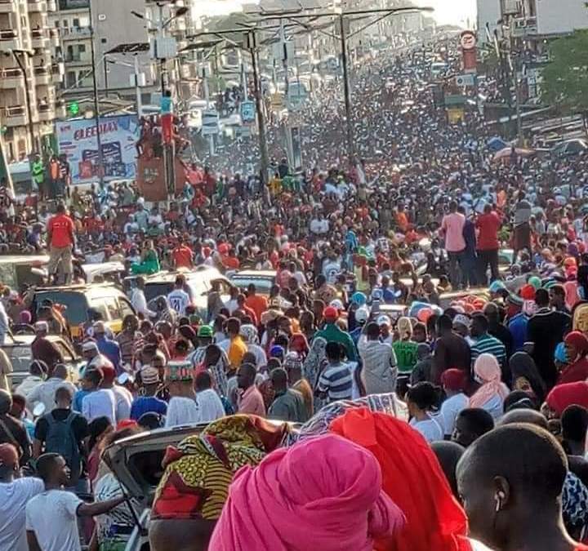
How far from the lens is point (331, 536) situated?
3.11 m

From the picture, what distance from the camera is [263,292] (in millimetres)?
24141

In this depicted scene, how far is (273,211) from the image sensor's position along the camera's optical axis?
39375 mm

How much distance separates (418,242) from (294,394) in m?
19.1

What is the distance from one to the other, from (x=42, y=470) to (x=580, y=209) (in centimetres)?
2816

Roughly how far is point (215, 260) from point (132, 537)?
23.0 m

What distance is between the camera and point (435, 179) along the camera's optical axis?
5397cm

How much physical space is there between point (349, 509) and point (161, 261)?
27.7 meters

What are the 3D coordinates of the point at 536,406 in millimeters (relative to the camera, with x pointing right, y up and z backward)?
(1368, -736, -10047)

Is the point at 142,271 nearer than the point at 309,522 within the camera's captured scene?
No

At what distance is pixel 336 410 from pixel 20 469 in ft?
20.9

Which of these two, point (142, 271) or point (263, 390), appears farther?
point (142, 271)

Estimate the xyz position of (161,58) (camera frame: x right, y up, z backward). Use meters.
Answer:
(-3.26, 5.33, -43.78)

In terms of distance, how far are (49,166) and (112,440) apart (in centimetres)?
5181

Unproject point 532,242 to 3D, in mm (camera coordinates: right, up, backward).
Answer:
(3635, 497, -27156)

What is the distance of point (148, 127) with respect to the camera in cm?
4675

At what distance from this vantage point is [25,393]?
14.0 meters

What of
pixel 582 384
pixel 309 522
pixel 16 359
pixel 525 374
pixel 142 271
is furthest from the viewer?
pixel 142 271

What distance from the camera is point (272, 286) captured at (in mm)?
23656

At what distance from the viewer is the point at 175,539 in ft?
12.8

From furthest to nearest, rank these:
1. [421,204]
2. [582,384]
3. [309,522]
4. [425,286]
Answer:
[421,204] → [425,286] → [582,384] → [309,522]

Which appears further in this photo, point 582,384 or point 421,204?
point 421,204

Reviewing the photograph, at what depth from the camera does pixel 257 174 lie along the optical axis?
5684 centimetres
